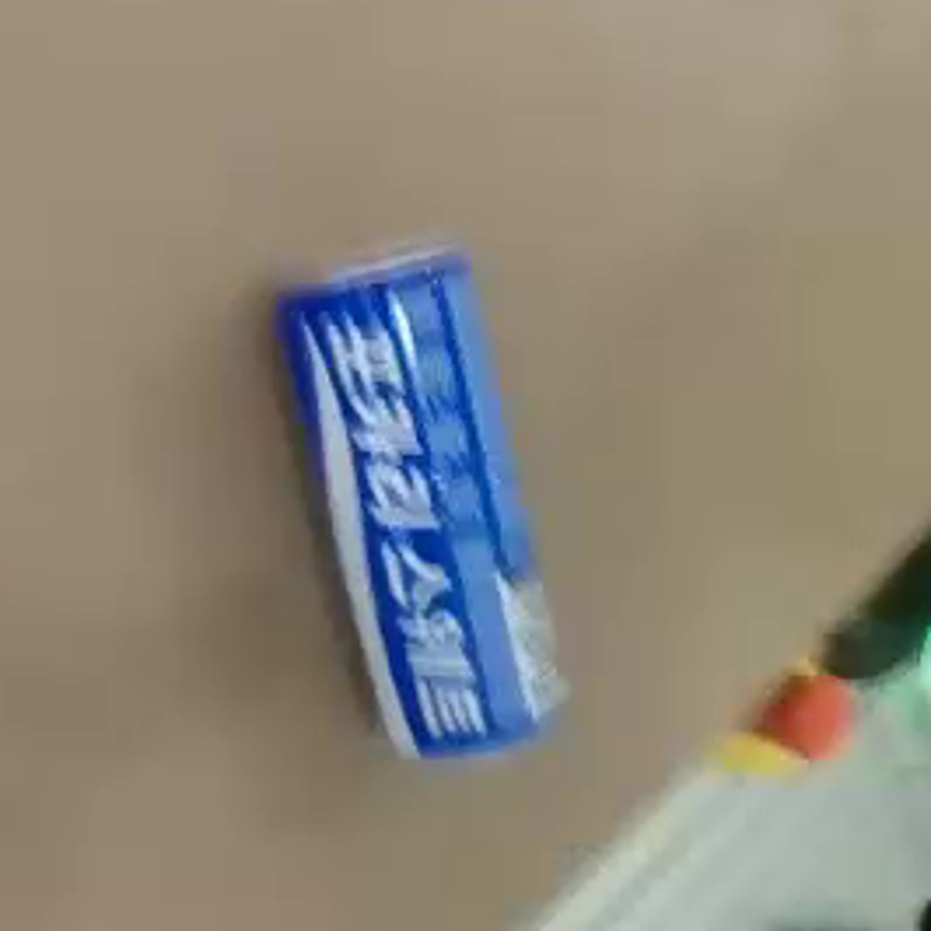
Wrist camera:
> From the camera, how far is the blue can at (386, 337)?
Roughly 12.1 inches.
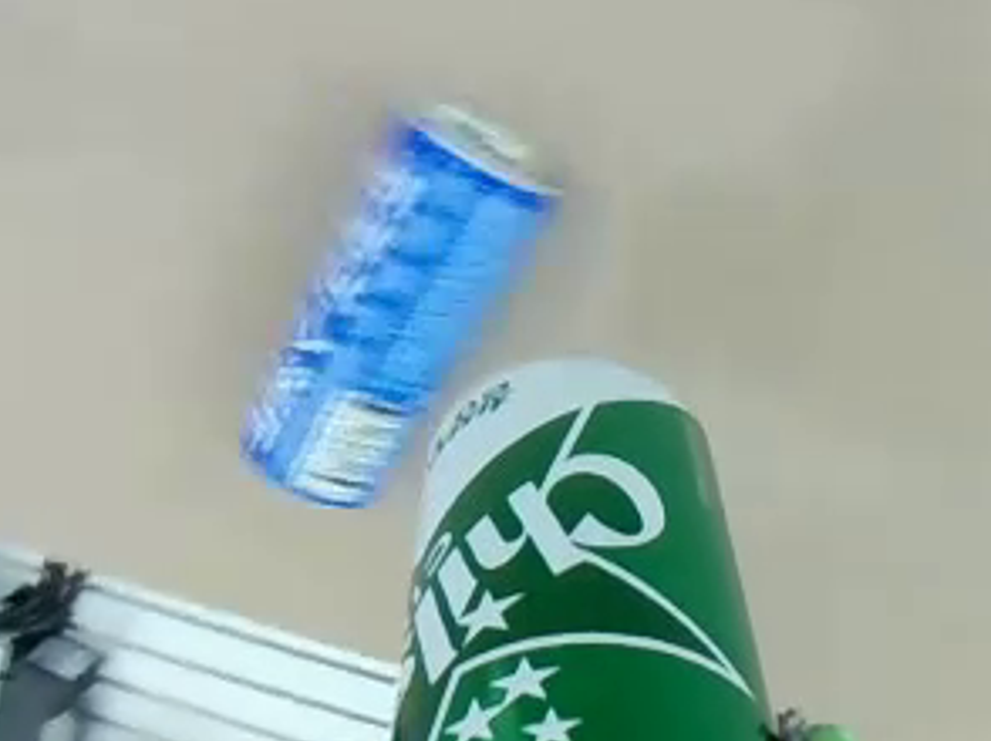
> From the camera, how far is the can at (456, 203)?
Roughly 14.0 inches.
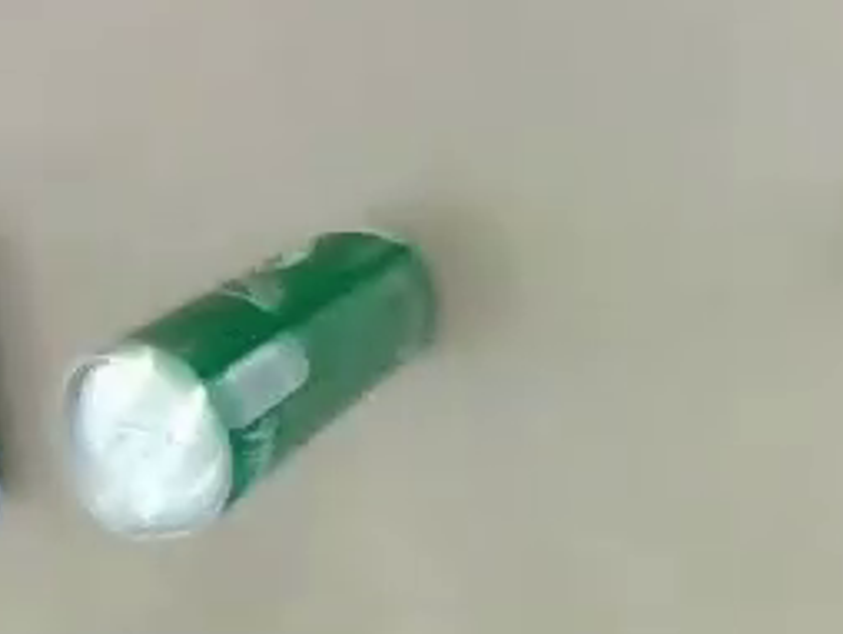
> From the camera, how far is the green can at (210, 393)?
Roughly 11.1 inches.
